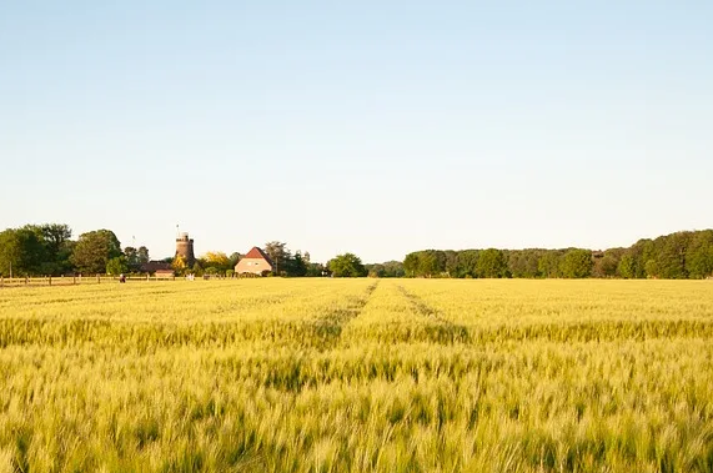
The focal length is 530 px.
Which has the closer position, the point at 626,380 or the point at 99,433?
the point at 99,433

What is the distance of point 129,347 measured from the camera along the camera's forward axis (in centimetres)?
755

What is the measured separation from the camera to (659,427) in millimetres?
3520

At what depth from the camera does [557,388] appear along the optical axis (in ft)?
15.6

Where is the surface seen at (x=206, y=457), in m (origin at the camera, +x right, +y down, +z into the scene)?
(-0.71, 1.04, 2.43)

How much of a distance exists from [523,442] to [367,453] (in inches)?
42.0

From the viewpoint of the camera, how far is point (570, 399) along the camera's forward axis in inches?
169

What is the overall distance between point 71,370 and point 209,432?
9.04ft

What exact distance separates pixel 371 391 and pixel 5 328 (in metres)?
8.86

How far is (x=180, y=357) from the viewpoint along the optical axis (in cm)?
599

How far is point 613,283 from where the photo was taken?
68.5 meters

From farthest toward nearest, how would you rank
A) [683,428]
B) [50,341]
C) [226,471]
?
[50,341]
[683,428]
[226,471]

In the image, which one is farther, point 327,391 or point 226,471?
point 327,391

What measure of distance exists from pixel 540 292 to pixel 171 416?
36.6 metres

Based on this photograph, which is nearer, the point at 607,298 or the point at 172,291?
the point at 607,298

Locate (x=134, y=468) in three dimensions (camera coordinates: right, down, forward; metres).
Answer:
(-0.94, 0.98, 2.12)

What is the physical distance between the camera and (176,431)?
9.31ft

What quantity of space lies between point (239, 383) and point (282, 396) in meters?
0.63

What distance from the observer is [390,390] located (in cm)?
433

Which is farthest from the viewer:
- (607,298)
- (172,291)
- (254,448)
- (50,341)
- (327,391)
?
(172,291)

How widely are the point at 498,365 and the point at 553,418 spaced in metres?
2.96

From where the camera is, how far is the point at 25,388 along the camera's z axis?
154 inches

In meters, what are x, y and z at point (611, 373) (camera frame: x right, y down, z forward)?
(2.69, 1.49, 6.16)
